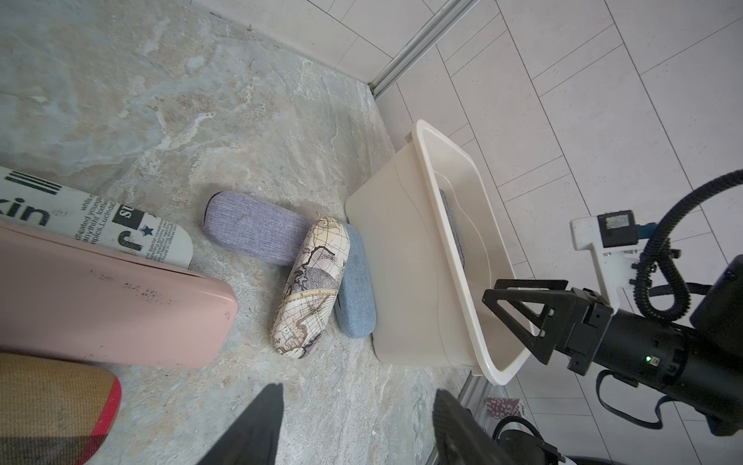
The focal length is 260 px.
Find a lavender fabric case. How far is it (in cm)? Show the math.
Pixel: (252, 229)
Edges: (246, 253), (264, 201)
Size in the image = sqrt((264 - 246)^2 + (253 - 201)^2) = 55 px
True size ≈ 5.7 cm
Depth = focal length * true size / size in the image = 260 * 5.7 / 55 = 26.9 cm
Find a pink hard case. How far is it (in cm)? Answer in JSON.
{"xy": [108, 302], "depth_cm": 17.3}
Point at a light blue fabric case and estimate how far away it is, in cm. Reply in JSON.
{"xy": [355, 290], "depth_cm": 35.4}
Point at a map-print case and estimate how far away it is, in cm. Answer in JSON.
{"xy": [310, 290], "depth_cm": 28.9}
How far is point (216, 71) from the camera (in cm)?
34.7
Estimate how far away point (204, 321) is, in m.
0.209
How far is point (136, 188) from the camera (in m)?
0.243
